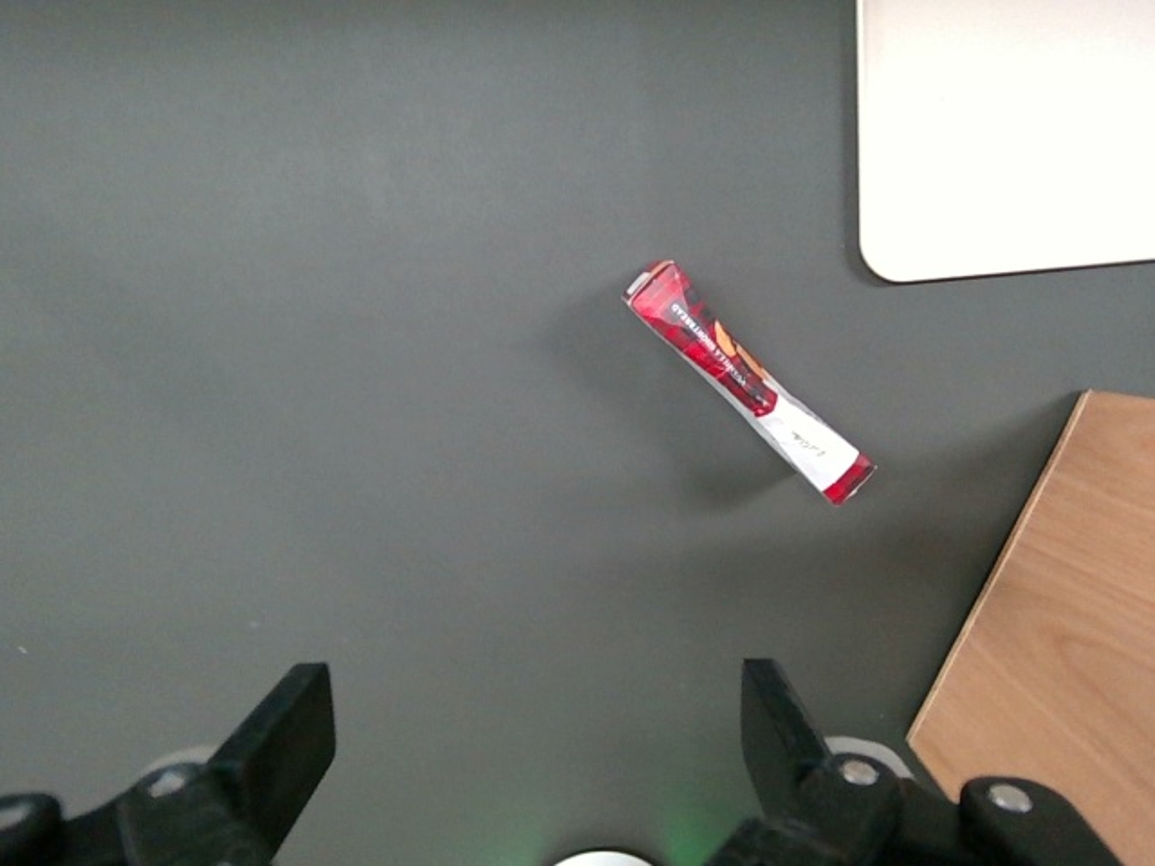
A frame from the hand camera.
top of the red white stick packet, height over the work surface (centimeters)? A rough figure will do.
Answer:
11 cm
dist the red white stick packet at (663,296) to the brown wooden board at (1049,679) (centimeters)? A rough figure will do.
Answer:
41 cm
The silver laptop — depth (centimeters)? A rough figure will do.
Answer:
54 cm
